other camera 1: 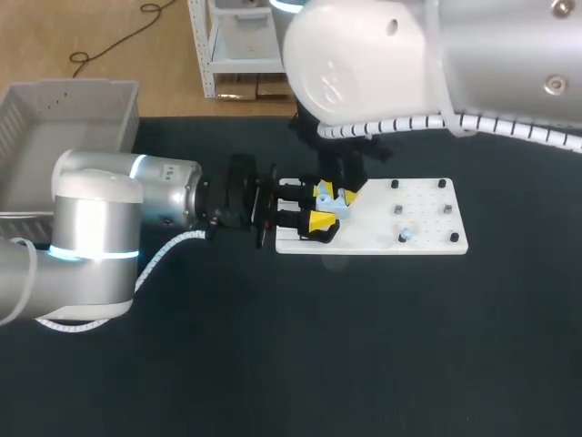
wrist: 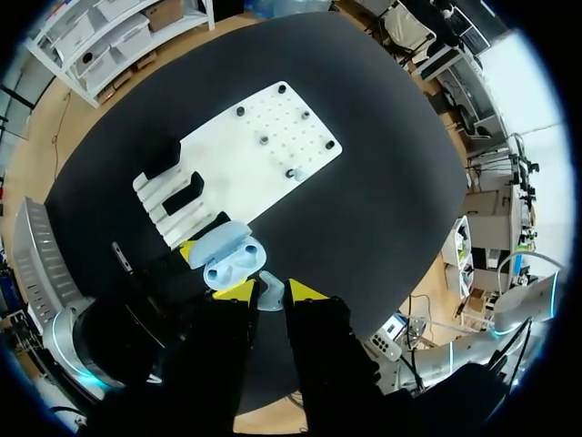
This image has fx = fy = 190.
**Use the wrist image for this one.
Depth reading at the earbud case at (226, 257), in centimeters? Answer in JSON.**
{"answer_cm": 12.8}

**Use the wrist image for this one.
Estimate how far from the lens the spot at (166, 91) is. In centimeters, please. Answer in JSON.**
{"answer_cm": 24.4}

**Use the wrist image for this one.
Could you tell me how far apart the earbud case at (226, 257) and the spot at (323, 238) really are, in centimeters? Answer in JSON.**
{"answer_cm": 18.4}

